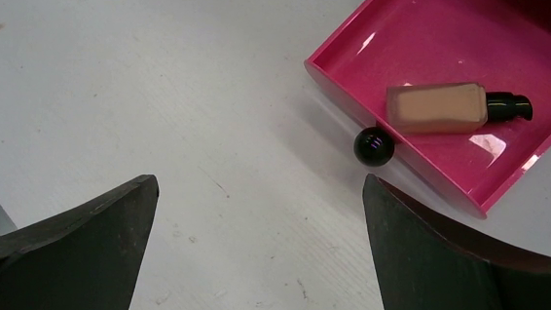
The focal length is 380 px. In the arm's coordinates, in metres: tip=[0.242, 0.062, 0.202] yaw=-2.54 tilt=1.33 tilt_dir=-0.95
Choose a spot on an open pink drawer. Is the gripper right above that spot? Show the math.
Open pink drawer: at (422, 20)
Where the gripper would land: (282, 258)
Error right in the image: about 0.122 m
Error up in the image: about 0.185 m
Image right, in the arm's axes = (cos(yaw), sin(yaw)) = (cos(-2.54), sin(-2.54)) = (-0.824, -0.566)
Image up, in the arm's axes = (-sin(yaw), cos(yaw)) = (0.566, -0.824)
Move = error right * image right + error up * image up = 0.122 * (-0.824, -0.566) + 0.185 * (0.566, -0.824) = (0.004, -0.221) m
Goal = tip + move = (0.242, 0.062) + (0.004, -0.221) = (0.246, -0.159) m
Length of the move = sqrt(0.004^2 + (-0.221)^2) = 0.221 m
Lined up (within 0.02 m)? 0.221 >= 0.02, so no
